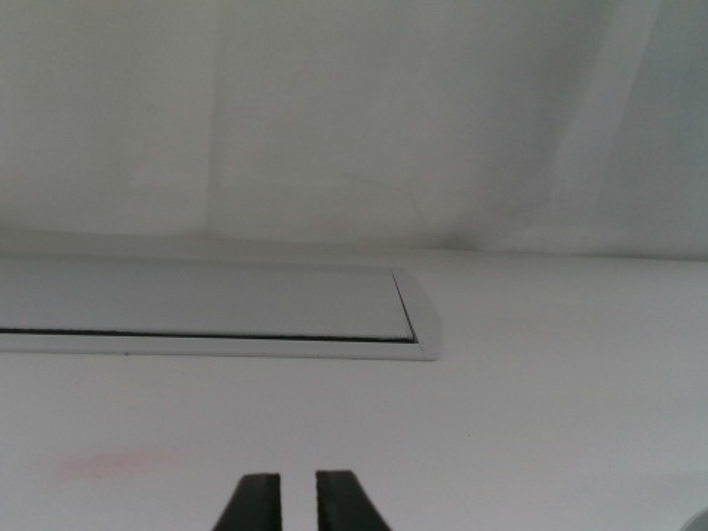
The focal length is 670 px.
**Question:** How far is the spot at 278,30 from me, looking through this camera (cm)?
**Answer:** About 46.6 centimetres from the camera.

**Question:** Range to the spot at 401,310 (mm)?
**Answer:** Maybe 484 millimetres.

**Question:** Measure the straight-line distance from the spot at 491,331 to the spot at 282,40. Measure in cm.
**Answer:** Best guess: 25.3 centimetres.

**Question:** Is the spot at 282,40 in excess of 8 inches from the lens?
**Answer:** Yes.

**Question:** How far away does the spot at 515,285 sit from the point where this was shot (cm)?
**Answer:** I'd estimate 54.0 centimetres.

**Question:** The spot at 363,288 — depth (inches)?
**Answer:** Depth: 19.9 inches.

